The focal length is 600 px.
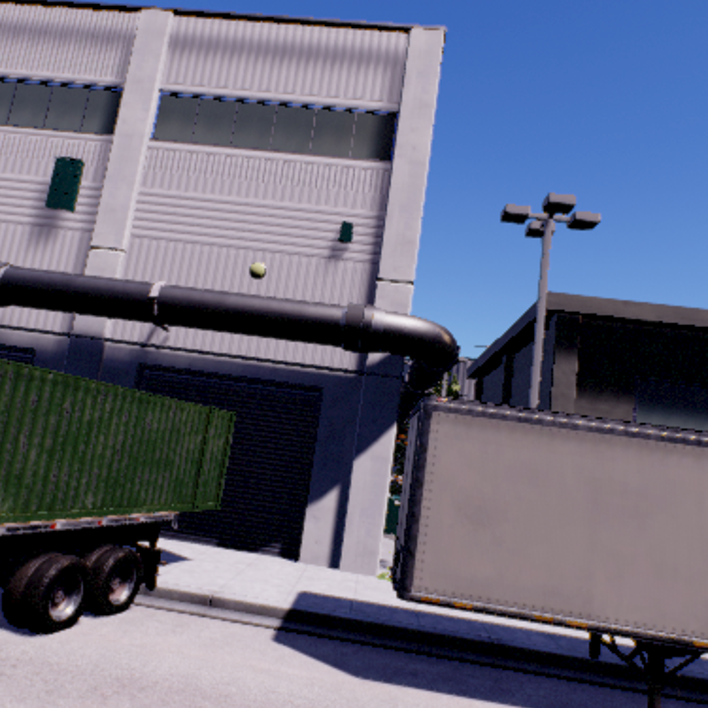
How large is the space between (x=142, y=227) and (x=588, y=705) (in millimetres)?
14906

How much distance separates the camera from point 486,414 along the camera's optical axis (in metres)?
8.72

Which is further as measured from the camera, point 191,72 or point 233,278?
point 191,72

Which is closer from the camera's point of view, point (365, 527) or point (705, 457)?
point (705, 457)

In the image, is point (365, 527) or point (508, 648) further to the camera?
point (365, 527)

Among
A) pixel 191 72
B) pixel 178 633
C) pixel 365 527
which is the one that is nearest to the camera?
pixel 178 633

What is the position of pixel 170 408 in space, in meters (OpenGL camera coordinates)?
(-3.49, -1.04, -11.31)

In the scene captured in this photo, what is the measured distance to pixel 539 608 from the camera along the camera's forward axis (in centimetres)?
827

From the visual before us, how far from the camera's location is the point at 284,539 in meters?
15.4

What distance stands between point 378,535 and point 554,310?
14.6 m

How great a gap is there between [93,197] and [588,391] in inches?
800

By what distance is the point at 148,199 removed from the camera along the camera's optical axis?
16846 millimetres

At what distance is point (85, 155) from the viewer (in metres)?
17.1

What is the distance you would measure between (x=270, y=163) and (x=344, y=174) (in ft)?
6.94

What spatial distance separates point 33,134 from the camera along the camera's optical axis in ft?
56.8

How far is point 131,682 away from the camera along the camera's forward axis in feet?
23.5

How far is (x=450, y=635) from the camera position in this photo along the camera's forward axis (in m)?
10.4

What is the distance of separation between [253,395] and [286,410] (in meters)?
0.96

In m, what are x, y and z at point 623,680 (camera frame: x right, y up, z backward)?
(4.41, -5.36, -10.14)

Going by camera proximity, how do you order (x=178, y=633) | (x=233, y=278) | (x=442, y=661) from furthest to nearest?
(x=233, y=278)
(x=442, y=661)
(x=178, y=633)

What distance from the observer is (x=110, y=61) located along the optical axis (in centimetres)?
1763

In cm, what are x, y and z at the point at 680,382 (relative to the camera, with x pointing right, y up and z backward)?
(1352, -117, -2577)

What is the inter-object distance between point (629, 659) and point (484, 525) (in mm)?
3145
